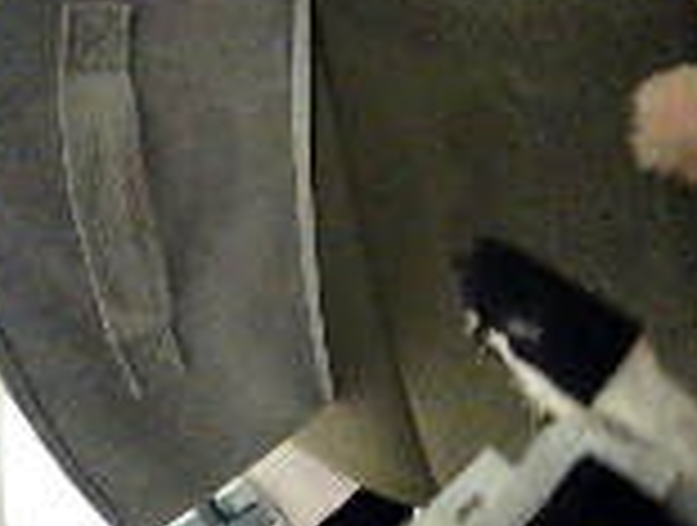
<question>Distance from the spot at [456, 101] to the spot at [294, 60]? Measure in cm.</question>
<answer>9.3</answer>
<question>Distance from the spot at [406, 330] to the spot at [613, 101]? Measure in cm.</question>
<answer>12.9</answer>
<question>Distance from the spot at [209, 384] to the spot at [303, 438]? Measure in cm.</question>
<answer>21.0</answer>
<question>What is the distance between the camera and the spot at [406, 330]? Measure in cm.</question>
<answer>16.1</answer>
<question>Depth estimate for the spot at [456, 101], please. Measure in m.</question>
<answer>0.104</answer>
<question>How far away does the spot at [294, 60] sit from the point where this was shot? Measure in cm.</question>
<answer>15.4</answer>
